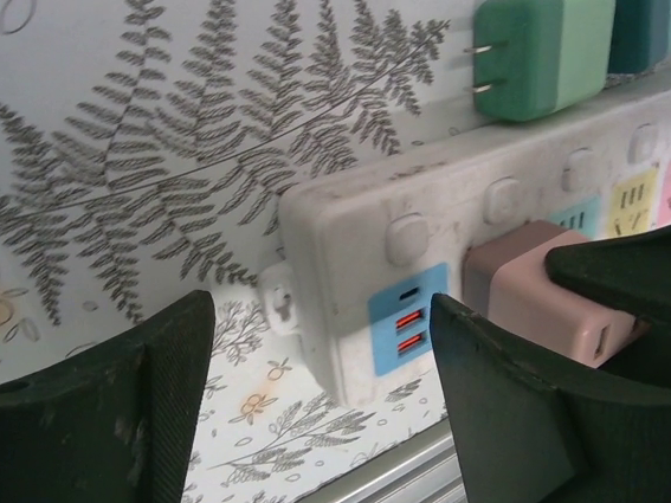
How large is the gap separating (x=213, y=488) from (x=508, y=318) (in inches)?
5.10

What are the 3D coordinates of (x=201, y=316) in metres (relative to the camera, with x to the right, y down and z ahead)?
(-0.038, 0.019, 0.132)

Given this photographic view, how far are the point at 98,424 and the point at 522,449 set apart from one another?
2.78 inches

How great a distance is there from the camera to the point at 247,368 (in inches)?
6.68

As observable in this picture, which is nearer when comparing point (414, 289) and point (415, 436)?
point (414, 289)

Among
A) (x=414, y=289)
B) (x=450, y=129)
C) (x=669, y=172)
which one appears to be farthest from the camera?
(x=669, y=172)

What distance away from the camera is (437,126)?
0.18 metres

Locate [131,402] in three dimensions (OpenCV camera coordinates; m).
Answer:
(-0.038, 0.028, 0.085)

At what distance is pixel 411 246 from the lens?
148 millimetres

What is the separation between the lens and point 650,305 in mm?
123

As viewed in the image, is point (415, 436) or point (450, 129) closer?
point (450, 129)

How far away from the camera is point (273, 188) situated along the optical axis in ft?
0.49

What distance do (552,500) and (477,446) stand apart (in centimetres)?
3.2

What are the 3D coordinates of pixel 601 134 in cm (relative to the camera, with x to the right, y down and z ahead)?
(10.3, -4.5, 18.1)

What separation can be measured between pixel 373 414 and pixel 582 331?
0.373ft

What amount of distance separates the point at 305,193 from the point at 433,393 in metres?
0.14

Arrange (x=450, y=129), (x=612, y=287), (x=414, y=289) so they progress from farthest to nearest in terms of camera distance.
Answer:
(x=450, y=129)
(x=414, y=289)
(x=612, y=287)

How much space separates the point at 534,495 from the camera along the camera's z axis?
0.252ft

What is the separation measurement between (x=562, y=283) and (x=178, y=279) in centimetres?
11.7

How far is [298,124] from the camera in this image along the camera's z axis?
0.15 meters

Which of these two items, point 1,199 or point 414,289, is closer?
point 1,199

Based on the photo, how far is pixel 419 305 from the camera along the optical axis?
159 mm

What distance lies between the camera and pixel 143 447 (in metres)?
0.09
